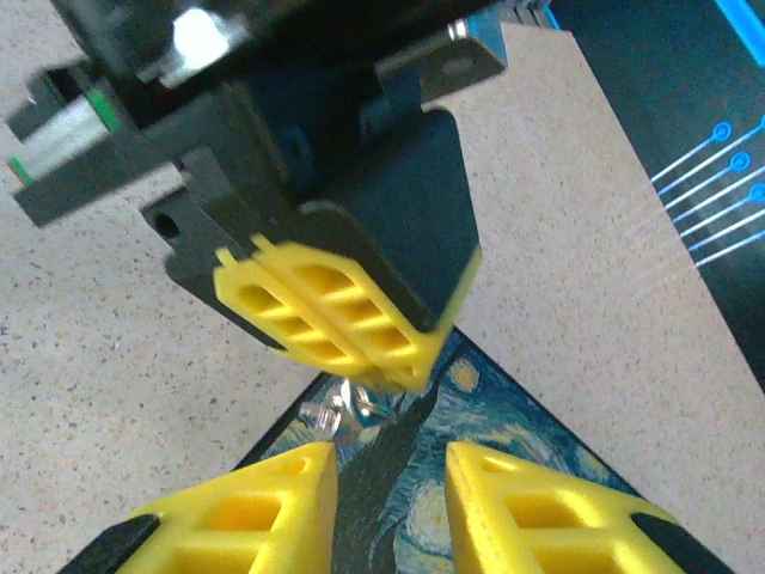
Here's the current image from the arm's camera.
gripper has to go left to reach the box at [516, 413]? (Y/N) N.
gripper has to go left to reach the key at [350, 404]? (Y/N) Y.
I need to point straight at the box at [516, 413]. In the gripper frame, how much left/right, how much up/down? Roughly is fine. 7 centimeters right / 10 centimeters down.
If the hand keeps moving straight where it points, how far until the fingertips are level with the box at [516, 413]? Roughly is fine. Roughly 14 centimeters.
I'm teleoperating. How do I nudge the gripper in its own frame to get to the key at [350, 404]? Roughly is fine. 2 centimeters left / 8 centimeters down / 11 centimeters forward.
